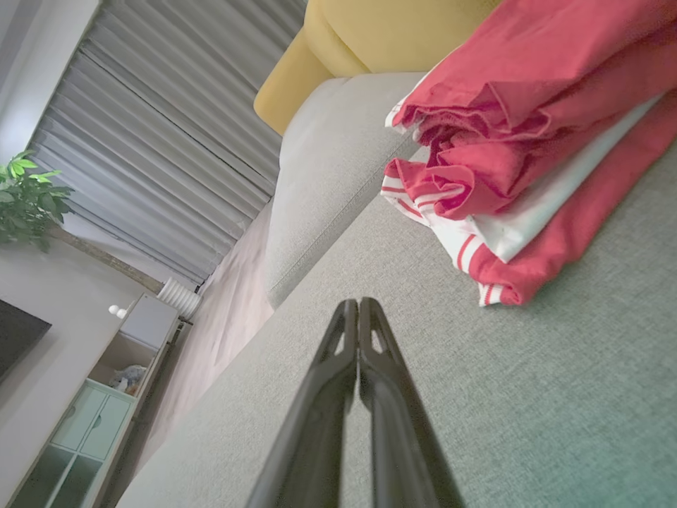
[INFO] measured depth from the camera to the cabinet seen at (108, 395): 2.11 metres
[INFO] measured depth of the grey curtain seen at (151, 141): 3.49 metres
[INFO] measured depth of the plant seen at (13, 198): 2.74 metres
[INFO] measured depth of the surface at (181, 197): 3.74 metres
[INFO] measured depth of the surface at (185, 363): 2.48 metres
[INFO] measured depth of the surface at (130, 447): 2.30 metres
